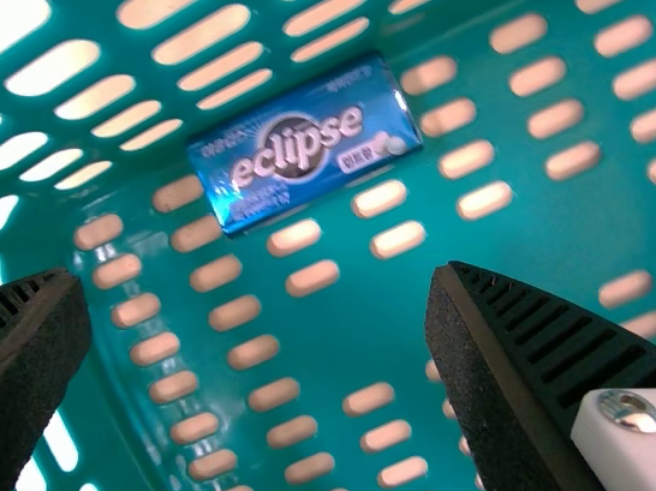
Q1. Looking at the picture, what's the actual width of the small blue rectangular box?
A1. 0.037 metres

